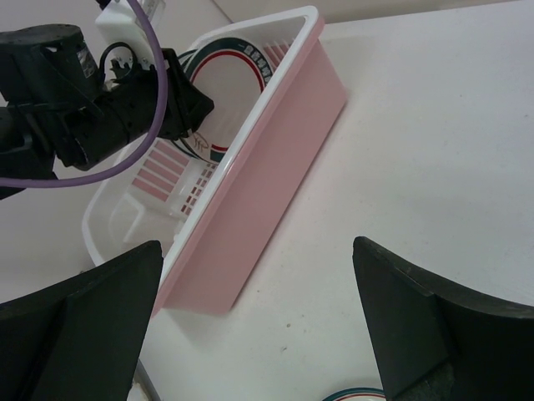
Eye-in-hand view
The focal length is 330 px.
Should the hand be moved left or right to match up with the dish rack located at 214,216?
left

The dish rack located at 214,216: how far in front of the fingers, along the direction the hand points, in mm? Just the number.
150

